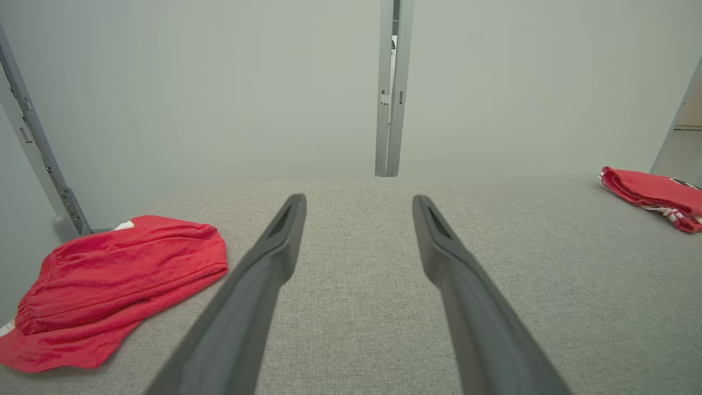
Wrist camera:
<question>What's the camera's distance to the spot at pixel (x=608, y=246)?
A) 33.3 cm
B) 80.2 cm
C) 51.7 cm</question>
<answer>A</answer>
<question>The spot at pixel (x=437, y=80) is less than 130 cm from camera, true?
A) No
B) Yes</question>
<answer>B</answer>
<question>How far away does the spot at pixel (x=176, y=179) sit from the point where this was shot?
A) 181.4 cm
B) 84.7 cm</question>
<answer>B</answer>
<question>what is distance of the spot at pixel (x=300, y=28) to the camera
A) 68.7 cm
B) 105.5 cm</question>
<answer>A</answer>
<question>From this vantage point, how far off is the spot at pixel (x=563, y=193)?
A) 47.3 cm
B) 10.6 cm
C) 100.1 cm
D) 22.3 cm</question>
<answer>A</answer>
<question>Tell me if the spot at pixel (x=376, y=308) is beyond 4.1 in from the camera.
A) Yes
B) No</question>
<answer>A</answer>
